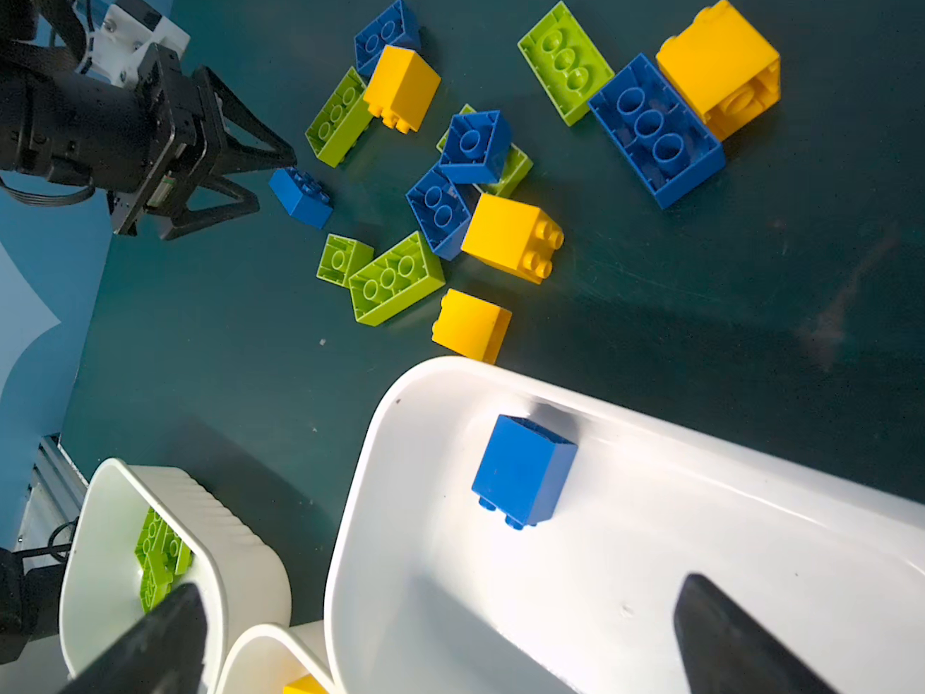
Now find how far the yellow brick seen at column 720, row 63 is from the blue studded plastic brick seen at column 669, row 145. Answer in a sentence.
I'd say 1.4 inches.

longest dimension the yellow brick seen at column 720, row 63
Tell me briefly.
1.9 inches end to end.

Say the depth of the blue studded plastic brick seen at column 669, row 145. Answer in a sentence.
That's 8.8 inches.

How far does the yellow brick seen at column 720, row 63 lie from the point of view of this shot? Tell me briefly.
About 7.9 inches.

